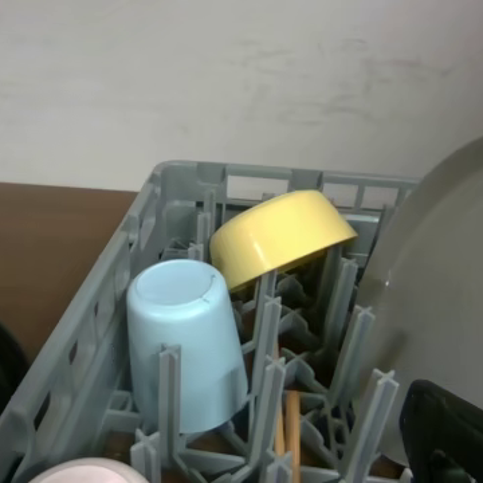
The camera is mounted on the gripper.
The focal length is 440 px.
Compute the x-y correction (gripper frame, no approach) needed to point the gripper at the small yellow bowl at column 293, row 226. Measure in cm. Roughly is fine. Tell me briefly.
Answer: Shift 8 centimeters right and 5 centimeters down.
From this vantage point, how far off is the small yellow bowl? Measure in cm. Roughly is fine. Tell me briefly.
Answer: Roughly 31 centimeters from the viewpoint.
